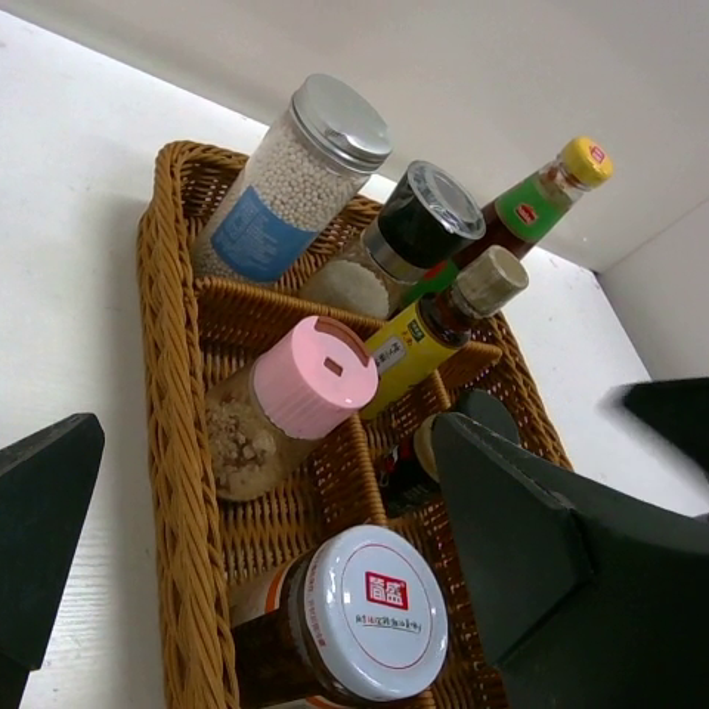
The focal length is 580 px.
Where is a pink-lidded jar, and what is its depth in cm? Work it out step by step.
Position in the image: (269, 414)
Endpoints: (250, 365), (313, 448)
Size in the image = sqrt((313 - 250)^2 + (448 - 365)^2) = 104 px
Real size ≈ 4.9 cm
Depth = focal length * real size / size in the image = 580 * 4.9 / 104 = 27.3 cm
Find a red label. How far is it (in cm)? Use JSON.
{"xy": [387, 591], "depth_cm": 21.9}
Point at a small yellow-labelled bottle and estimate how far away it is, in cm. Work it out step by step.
Position in the image: (430, 331)
Endpoints: (412, 305), (453, 355)
Size in the image = sqrt((453 - 412)^2 + (355 - 305)^2) = 65 px
Real size ≈ 3.7 cm
Depth = focal length * real size / size in the image = 580 * 3.7 / 65 = 33.0 cm
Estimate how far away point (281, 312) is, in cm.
34.6
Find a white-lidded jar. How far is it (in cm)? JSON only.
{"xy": [318, 154], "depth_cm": 28.9}
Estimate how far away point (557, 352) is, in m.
0.639
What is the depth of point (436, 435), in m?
0.151
